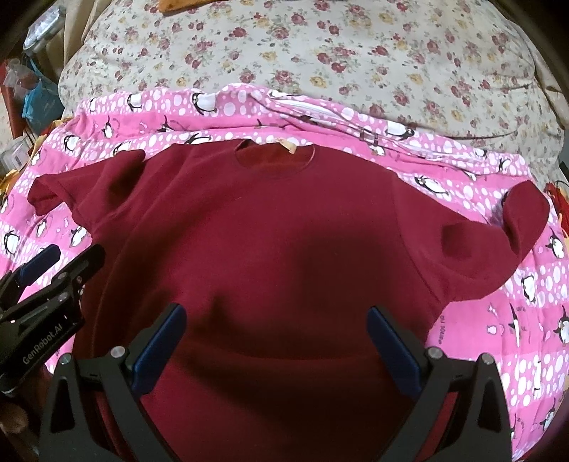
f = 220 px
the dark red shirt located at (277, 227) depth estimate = 190 millimetres.
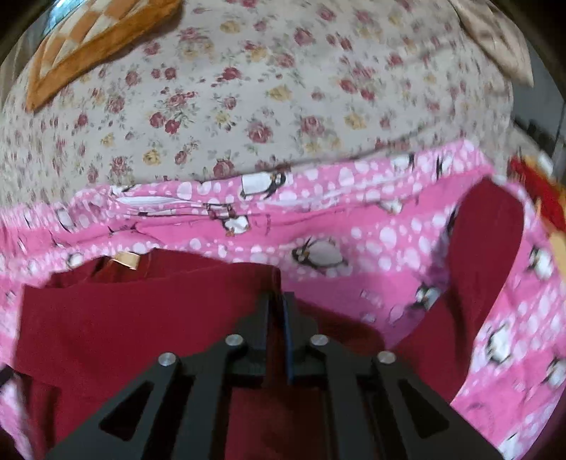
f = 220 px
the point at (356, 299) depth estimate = 170 millimetres.
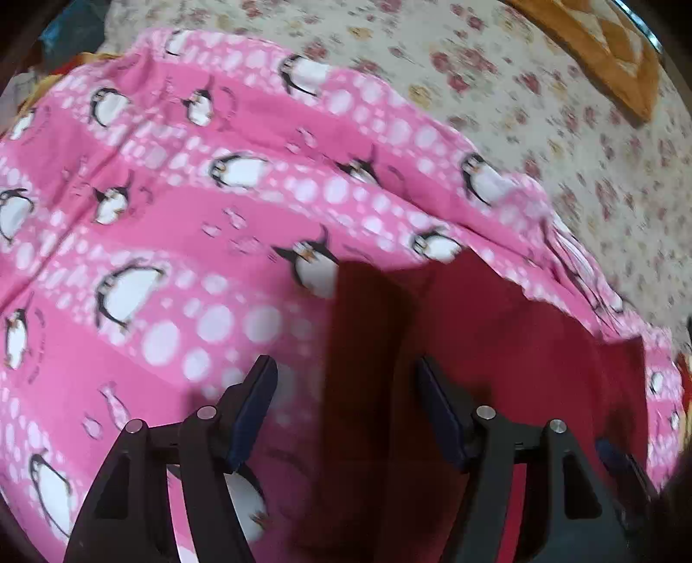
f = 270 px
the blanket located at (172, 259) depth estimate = 134 millimetres.
